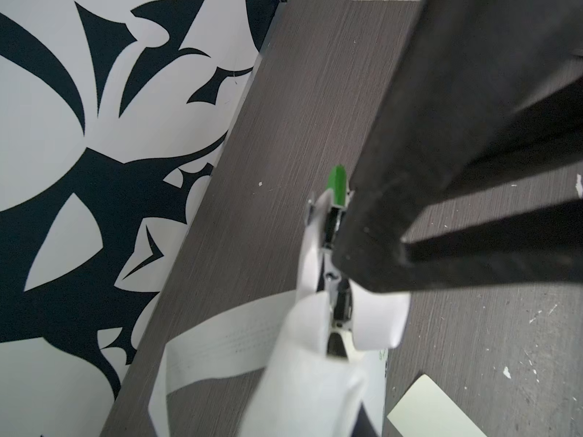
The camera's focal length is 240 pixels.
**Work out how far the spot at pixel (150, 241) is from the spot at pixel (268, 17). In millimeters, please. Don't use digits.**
five hundred two millimetres

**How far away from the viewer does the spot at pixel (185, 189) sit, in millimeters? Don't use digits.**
four hundred seventy millimetres

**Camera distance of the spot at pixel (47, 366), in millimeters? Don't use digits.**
three hundred sixty-three millimetres

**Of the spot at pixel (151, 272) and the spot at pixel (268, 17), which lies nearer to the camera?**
the spot at pixel (151, 272)

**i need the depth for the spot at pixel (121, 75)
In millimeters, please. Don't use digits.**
three hundred forty-nine millimetres

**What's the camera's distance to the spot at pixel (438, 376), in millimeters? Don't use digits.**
two hundred eighty-eight millimetres

